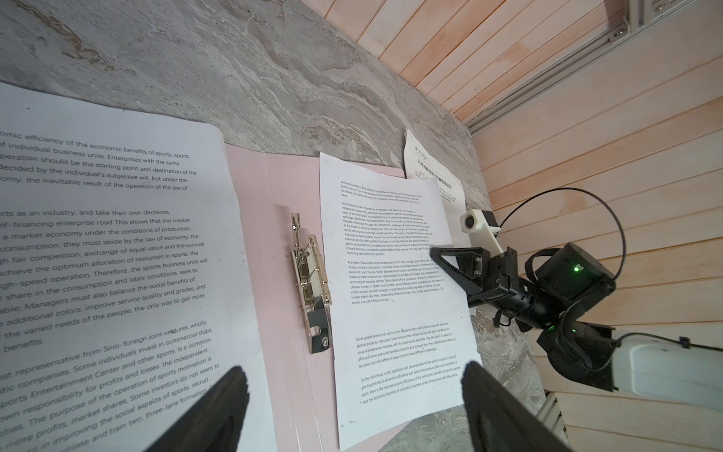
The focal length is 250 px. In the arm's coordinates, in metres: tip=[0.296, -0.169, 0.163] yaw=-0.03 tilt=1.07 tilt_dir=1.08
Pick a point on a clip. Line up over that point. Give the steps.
Clip: pixel (311, 281)
Going straight down, the gripper lands at: (231, 369)
Gap right in the image ≈ 0.063 m
Gap up in the image ≈ 0.074 m
Image right, in the arm's axes = (cos(yaw), sin(yaw)) = (cos(-0.03), sin(-0.03)) = (1.000, -0.030)
Image up, in the arm's axes = (-sin(yaw), cos(yaw)) = (0.030, 1.000)
Move = gap right × image right + gap up × image up = 0.063 × (1.000, -0.030) + 0.074 × (0.030, 1.000) = (0.065, 0.072) m
New position = tip + move = (0.296, -0.169) + (0.065, 0.072) = (0.361, -0.097) m
Distance to move = √(0.065² + 0.072²) = 0.097 m
Already lined up (within 0.02 m)? 0.097 ≥ 0.02, so no
